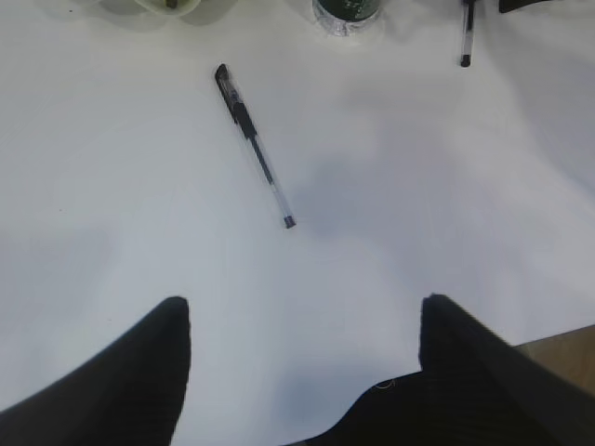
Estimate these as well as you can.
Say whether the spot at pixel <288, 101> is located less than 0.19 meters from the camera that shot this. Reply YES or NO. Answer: NO
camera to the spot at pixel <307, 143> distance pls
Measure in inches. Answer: about 15.4 inches
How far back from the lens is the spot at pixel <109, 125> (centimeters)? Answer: about 36.9 centimeters
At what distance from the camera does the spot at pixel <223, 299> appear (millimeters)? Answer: about 352 millimeters
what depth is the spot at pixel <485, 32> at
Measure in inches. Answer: about 17.5 inches
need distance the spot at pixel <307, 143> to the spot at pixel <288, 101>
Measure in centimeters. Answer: about 4.1 centimeters
